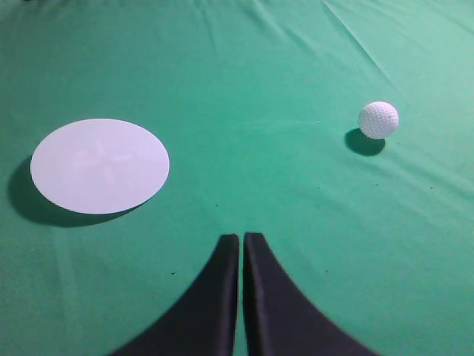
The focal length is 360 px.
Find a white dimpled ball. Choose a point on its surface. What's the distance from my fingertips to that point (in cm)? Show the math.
Where the fingertips would meet: at (243, 261), depth ≈ 12.0 cm
White dimpled ball: at (379, 116), depth ≈ 37.7 cm
Forward = object depth − fingertip depth = 37.7 − 12.0 = 25.7 cm
Right of the fingertips ≈ 14.4 cm
Down from the fingertips ≈ -8.2 cm
Straight-line distance = √(forward² + right² + down²) = √(25.7² + 14.4² + (-8.2)²) = 30.6 cm
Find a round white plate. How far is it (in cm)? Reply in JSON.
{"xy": [96, 166], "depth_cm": 33.4}
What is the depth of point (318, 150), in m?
0.385
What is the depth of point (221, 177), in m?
0.348
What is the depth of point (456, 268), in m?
0.295
